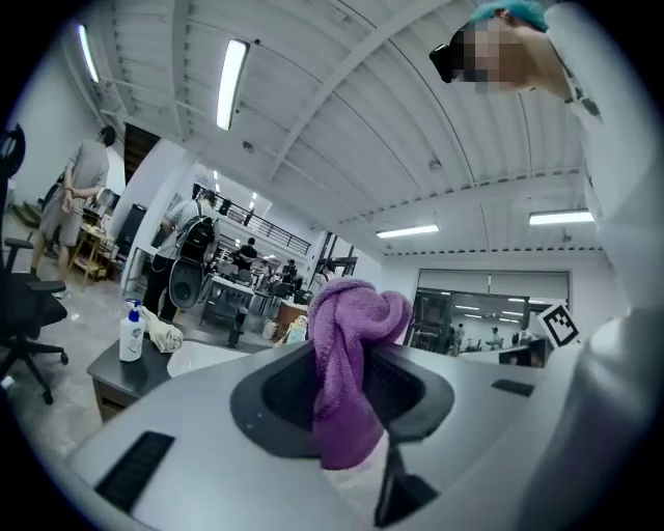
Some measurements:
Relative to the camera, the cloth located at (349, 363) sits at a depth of 8.5 cm.
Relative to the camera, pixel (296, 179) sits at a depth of 257.4 cm.
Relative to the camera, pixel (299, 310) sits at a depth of 279.5 cm.
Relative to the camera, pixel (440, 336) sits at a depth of 300.2 cm.
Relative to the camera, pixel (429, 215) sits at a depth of 226.1 cm.
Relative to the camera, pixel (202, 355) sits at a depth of 41.6 cm.
